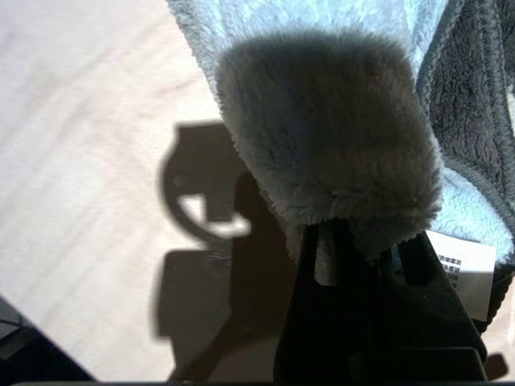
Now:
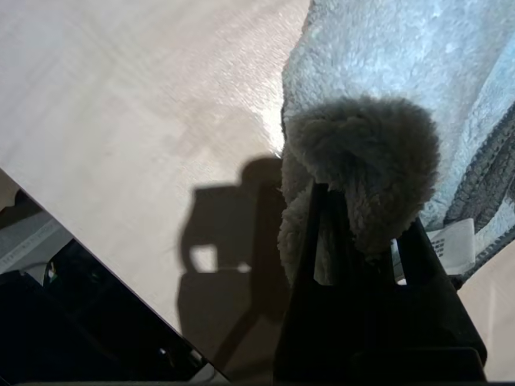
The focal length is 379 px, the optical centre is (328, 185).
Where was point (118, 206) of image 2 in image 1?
[113, 354]
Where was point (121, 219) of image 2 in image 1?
[118, 368]
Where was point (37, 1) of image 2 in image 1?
out of view
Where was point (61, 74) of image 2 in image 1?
[35, 208]
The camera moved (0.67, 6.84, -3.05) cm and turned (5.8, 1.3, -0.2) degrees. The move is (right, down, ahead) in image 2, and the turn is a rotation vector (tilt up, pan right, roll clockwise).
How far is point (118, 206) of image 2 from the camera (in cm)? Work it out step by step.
In image 1: (113, 354)
Lens distortion: small
With the camera's turn undone = (113, 354) rotated by (-5.8, -1.3, 0.2) degrees = (89, 404)
Parallax in y = 404 - 206 = 198 px
Pixels from centre = 404 - 185 = 219 px
Depth = (focal length * move down - pixels from centre * move ahead) / parallax = (379 * 6.84 - 219 * (-3.05)) / 198 = (2592.36 - (-667.95)) / 198 = 3260.31 / 198 = 16.5 cm
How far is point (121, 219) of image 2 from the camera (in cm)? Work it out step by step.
In image 1: (118, 368)
Lens distortion: small
With the camera's turn undone = (118, 368) rotated by (-5.8, -1.3, 0.2) degrees = (93, 420)
Parallax in y = 420 - 219 = 201 px
Pixels from centre = 420 - 185 = 235 px
Depth = (focal length * move down - pixels from centre * move ahead) / parallax = (379 * 6.84 - 235 * (-3.05)) / 201 = (2592.36 - (-716.75)) / 201 = 3309.11 / 201 = 16.5 cm
